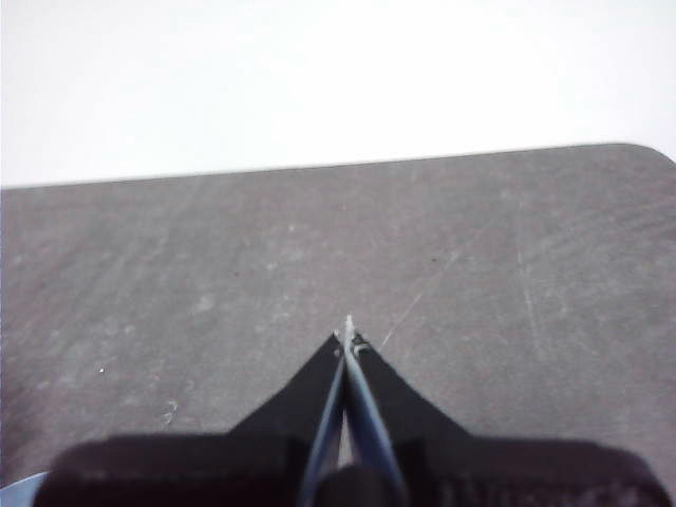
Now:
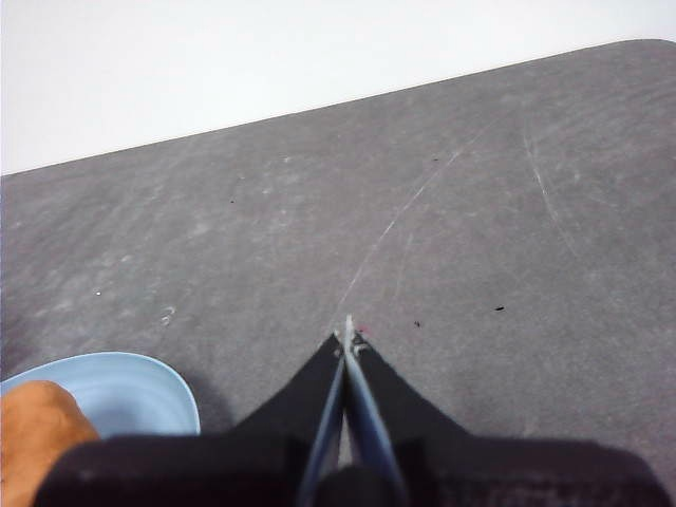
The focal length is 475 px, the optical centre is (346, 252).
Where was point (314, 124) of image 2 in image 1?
[320, 186]
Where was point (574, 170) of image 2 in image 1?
[561, 302]
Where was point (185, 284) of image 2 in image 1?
[188, 374]
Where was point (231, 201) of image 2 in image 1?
[236, 273]
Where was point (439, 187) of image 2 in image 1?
[436, 296]
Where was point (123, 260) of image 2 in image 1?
[126, 330]
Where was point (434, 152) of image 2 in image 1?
[434, 250]
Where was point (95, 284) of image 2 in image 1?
[98, 358]
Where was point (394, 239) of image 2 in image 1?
[391, 354]
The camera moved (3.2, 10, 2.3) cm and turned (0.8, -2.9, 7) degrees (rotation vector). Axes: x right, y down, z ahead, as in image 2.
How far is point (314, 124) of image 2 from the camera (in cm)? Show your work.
Match in image 1: (320, 186)
Lens distortion: small
Corrected for the turn = (320, 186) rotated by (-0.8, 2.9, -7) degrees = (337, 195)
Disparity in y = 195 - 124 = 71 px
Pixels from centre = 195 - 252 = -57 px
Depth = (focal length × move down - pixels from centre × move ahead) / disparity = (475 × 10 - (-57) × 2.3) / 71 = (4750 - (-131.1)) / 71 = 4881.1 / 71 = 68.7 cm
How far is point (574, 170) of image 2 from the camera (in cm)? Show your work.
Match in image 1: (561, 302)
Lens distortion: small
Corrected for the turn = (561, 302) rotated by (-0.8, 2.9, -7) degrees = (596, 281)
Disparity in y = 281 - 170 = 111 px
Pixels from centre = 281 - 252 = 29 px
Depth = (focal length × move down - pixels from centre × move ahead) / disparity = (475 × 10 - 29 × 2.3) / 111 = (4750 - 66.7) / 111 = 4683.3 / 111 = 42.2 cm
